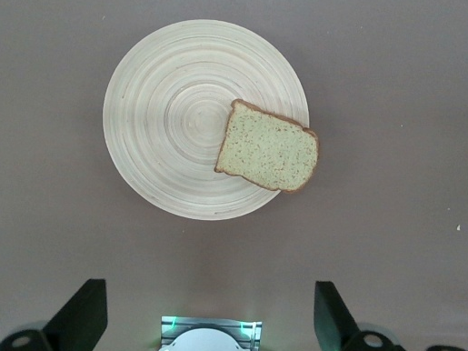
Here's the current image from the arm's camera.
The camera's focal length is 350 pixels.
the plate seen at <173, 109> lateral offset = Left 83 mm
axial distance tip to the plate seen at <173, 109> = 375 mm
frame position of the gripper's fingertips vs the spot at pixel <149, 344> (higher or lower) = Higher
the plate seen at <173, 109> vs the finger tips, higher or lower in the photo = Higher
